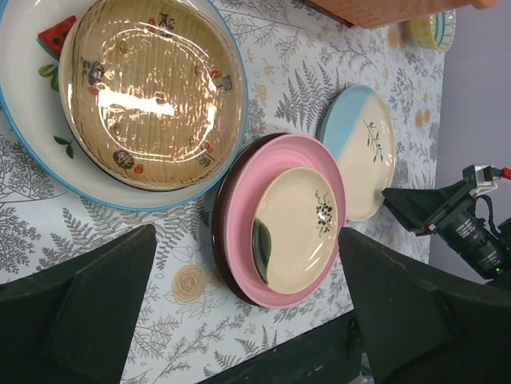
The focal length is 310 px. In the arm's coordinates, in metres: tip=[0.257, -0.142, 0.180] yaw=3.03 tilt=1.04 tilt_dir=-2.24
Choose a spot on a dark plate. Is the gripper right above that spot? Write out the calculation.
Dark plate: pixel (222, 196)
Where the gripper would land: (132, 209)
Error right in the picture ≈ 0.082 m
Error up in the picture ≈ 0.008 m
Picture right, in the arm's axes = (cos(yaw), sin(yaw)) = (cos(3.03), sin(3.03)) = (-0.994, 0.111)
Picture up, in the arm's axes = (-sin(yaw), cos(yaw)) = (-0.111, -0.994)
Move = error right × picture right + error up × picture up = 0.082 × (-0.994, 0.111) + 0.008 × (-0.111, -0.994) = (-0.082, 0.001) m
Target = tip + move = (0.257, -0.142) + (-0.082, 0.001) = (0.175, -0.141) m
Distance to move = √((-0.082)² + 0.001²) = 0.082 m
Lined up (within 0.02 m)? 0.082 ≥ 0.02, so no
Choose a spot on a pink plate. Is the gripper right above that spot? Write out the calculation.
Pink plate: pixel (290, 151)
Where the gripper would land: (132, 209)
Error right in the picture ≈ 0.175 m
Error up in the picture ≈ 0.055 m
Picture right, in the arm's axes = (cos(yaw), sin(yaw)) = (cos(3.03), sin(3.03)) = (-0.994, 0.111)
Picture up, in the arm's axes = (-sin(yaw), cos(yaw)) = (-0.111, -0.994)
Move = error right × picture right + error up × picture up = 0.175 × (-0.994, 0.111) + 0.055 × (-0.111, -0.994) = (-0.180, -0.035) m
Target = tip + move = (0.257, -0.142) + (-0.180, -0.035) = (0.077, -0.177) m
Distance to move = √((-0.180)² + (-0.035)²) = 0.183 m
Lined up (within 0.02 m)? 0.183 ≥ 0.02, so no
